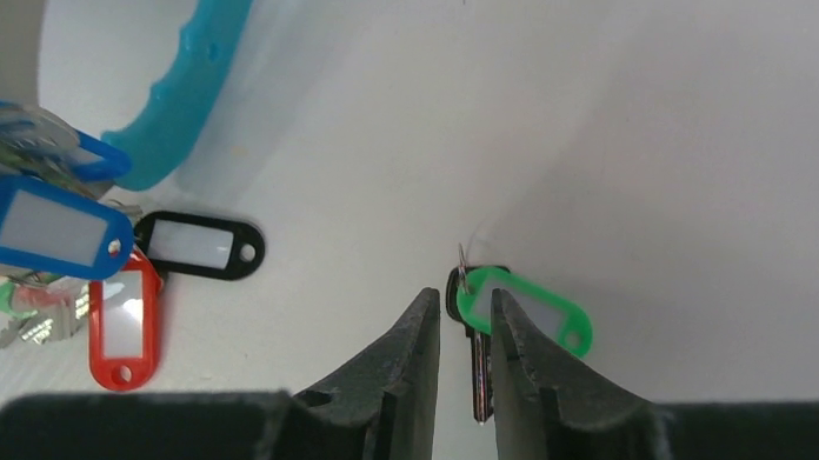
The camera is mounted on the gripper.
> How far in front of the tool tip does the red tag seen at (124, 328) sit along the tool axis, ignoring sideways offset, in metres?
0.006m
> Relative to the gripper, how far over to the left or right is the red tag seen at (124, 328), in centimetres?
11.9cm to the left
